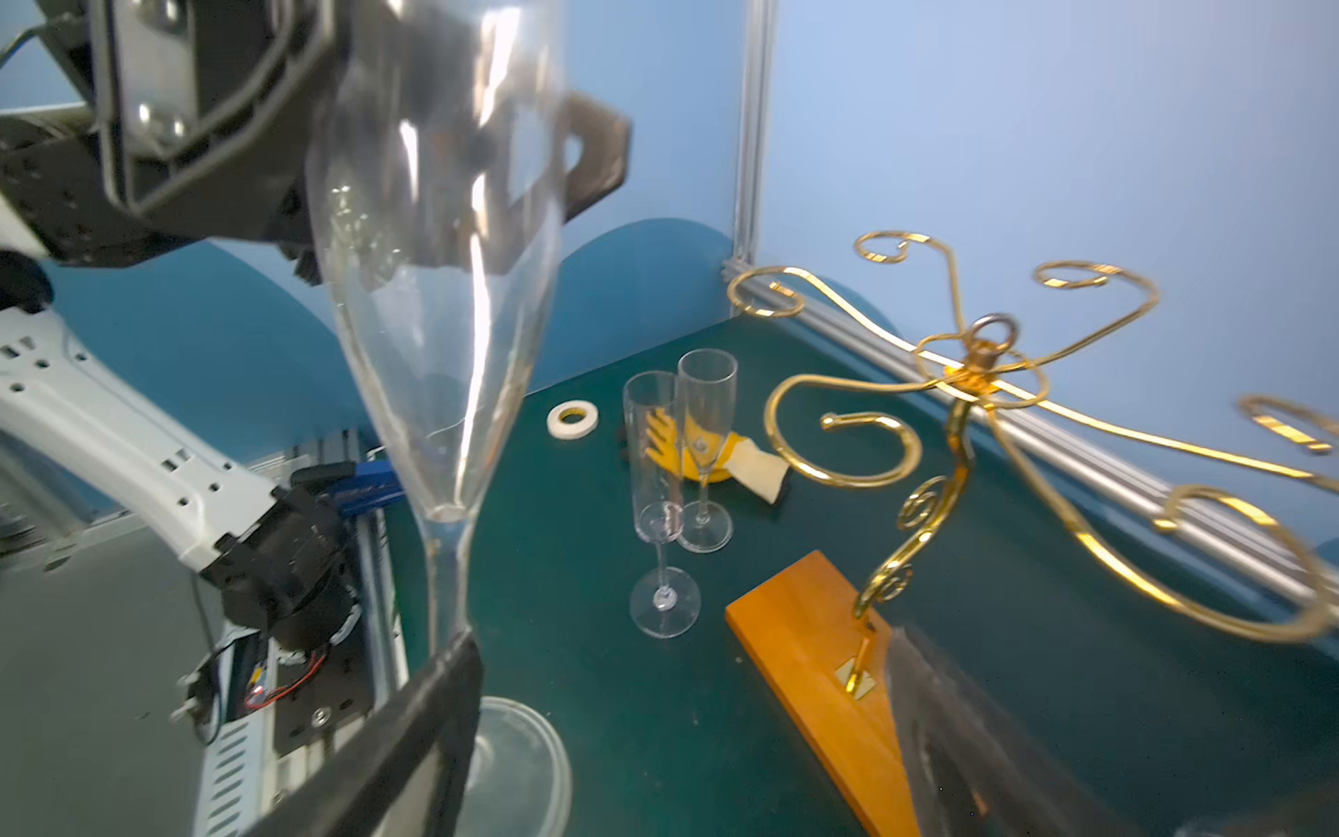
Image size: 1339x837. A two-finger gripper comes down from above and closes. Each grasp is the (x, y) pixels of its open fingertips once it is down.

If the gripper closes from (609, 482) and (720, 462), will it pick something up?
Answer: No

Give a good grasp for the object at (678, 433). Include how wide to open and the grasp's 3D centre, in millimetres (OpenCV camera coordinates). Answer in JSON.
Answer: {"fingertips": [[603, 419], [709, 418]], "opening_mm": 86, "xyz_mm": [-12, 21, 382]}

